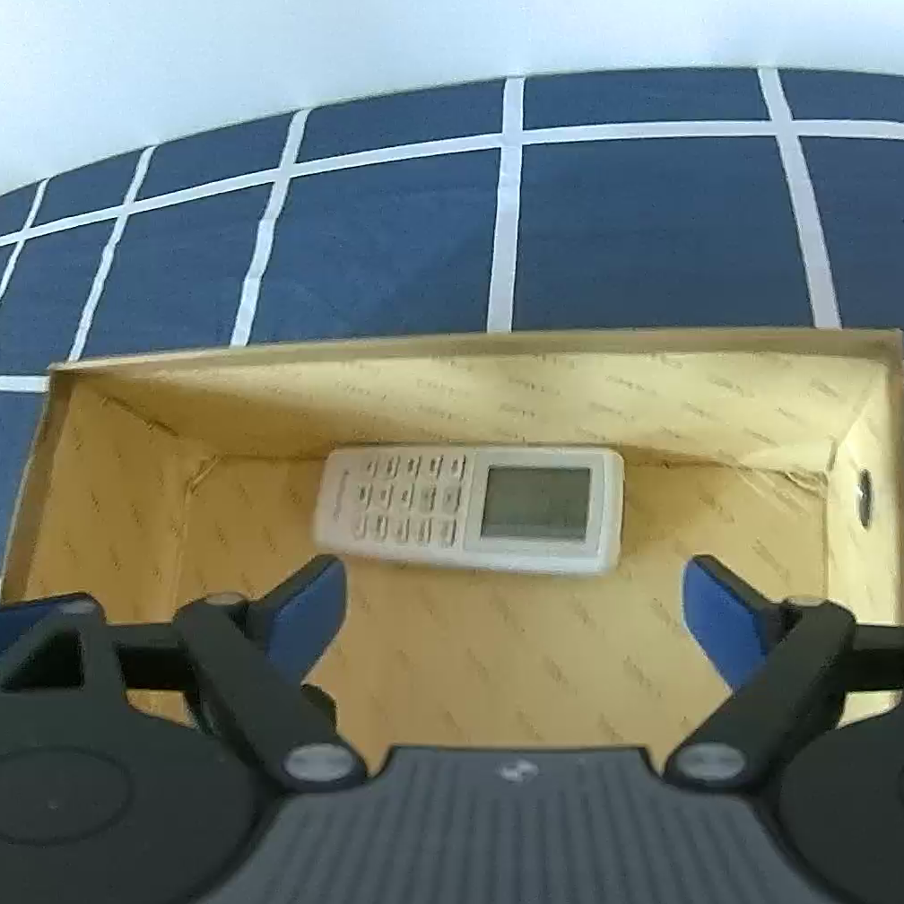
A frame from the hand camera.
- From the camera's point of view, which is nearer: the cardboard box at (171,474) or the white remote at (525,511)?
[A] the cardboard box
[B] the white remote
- [B]
